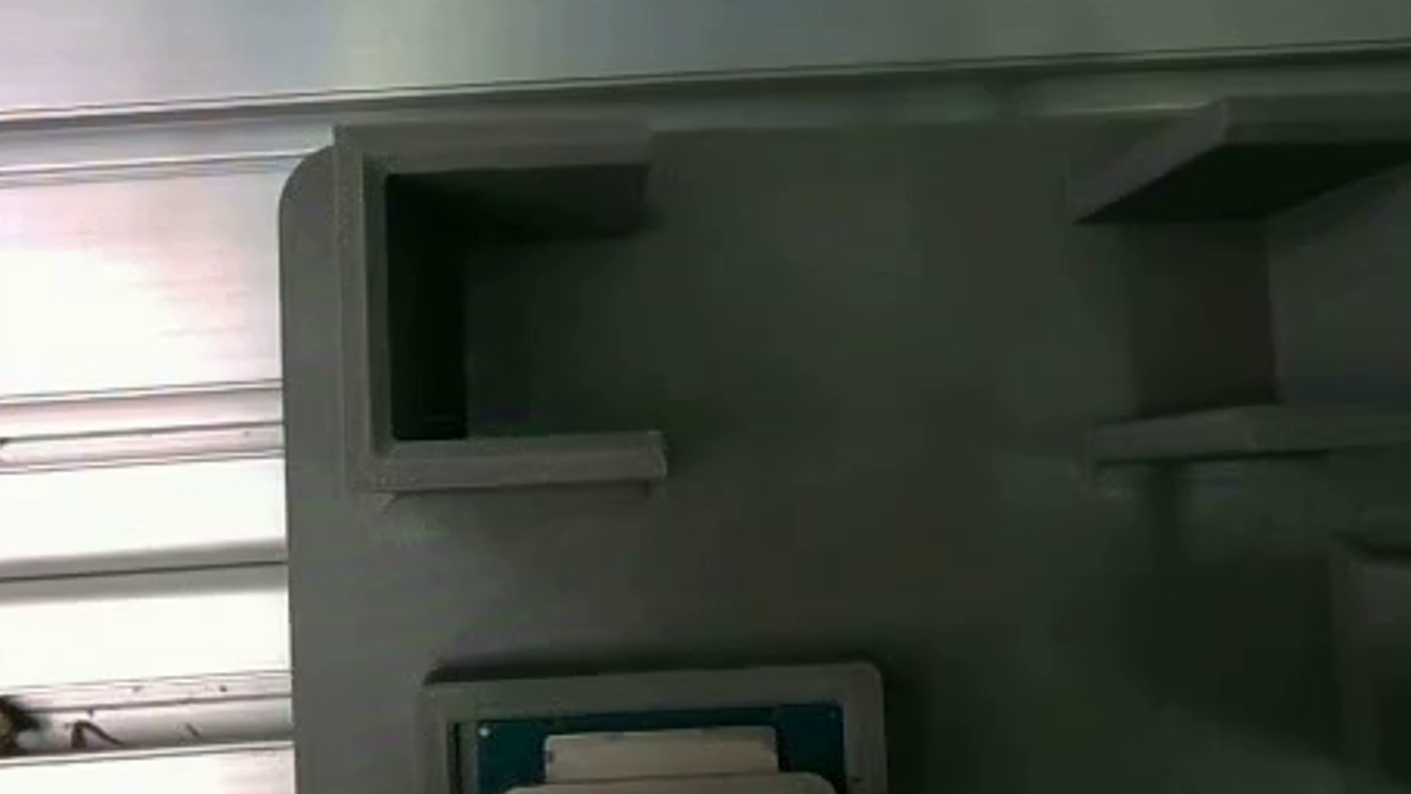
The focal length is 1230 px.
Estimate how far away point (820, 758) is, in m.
0.152
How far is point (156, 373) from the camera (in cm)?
16.9
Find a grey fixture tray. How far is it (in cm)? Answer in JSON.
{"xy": [1331, 246], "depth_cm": 15.3}
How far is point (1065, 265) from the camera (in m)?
0.166
